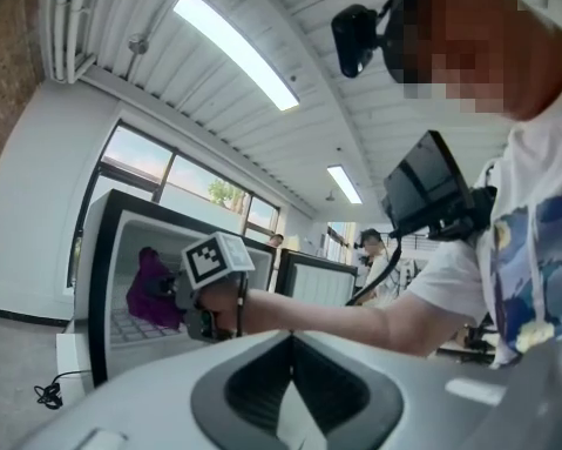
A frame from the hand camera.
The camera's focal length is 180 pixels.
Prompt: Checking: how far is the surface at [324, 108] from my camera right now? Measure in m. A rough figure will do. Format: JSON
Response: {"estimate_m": 1.63}

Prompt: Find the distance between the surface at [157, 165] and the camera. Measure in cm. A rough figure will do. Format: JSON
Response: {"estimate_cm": 210}

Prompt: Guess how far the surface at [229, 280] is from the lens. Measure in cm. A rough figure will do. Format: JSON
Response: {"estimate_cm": 23}

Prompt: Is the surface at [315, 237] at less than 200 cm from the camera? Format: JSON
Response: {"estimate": false}

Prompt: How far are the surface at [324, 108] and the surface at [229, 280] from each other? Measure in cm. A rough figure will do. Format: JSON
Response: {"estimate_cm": 195}

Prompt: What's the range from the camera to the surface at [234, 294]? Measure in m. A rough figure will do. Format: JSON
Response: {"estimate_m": 0.23}

